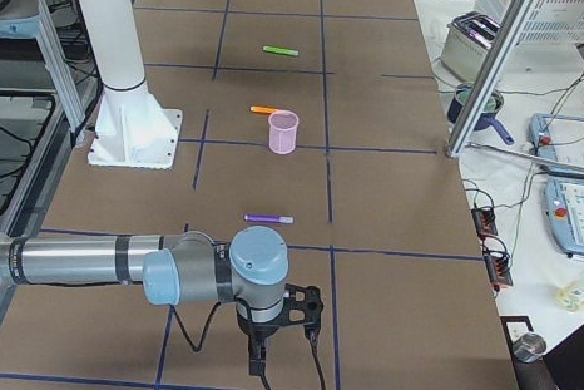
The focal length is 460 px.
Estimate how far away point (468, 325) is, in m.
1.11
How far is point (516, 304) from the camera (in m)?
1.26
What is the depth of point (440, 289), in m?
1.17
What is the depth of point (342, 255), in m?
1.23
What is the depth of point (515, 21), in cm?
108.3
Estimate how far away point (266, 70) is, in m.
1.71
